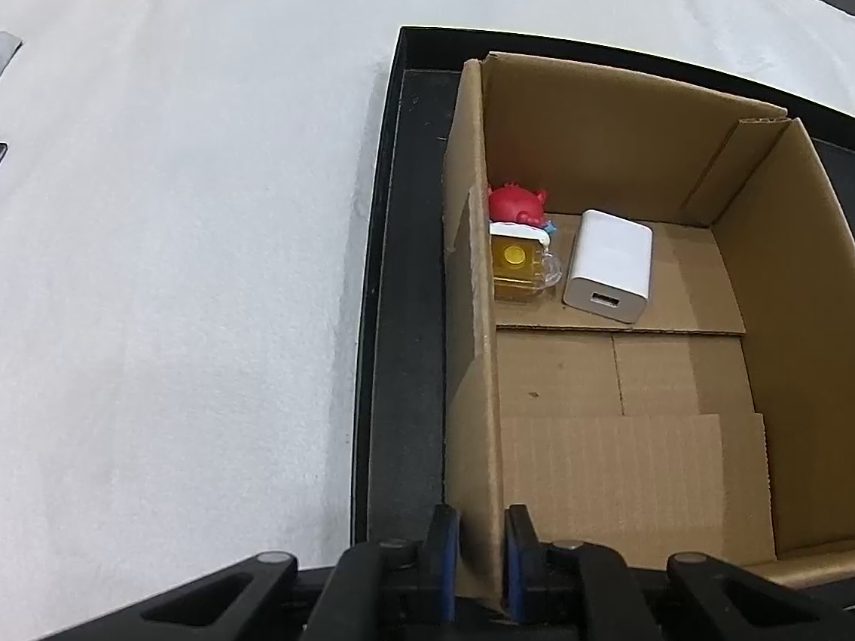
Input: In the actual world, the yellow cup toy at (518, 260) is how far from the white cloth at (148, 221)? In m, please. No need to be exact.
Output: Roughly 0.21 metres in a straight line.
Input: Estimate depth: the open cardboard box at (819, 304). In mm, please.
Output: That's 210 millimetres.
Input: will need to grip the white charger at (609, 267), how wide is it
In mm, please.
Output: Close to 38 millimetres.
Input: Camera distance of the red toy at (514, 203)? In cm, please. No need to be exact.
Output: Roughly 25 centimetres from the viewpoint.
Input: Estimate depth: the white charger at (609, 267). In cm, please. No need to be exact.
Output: Approximately 25 centimetres.
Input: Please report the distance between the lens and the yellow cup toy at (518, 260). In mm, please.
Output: Roughly 240 millimetres.
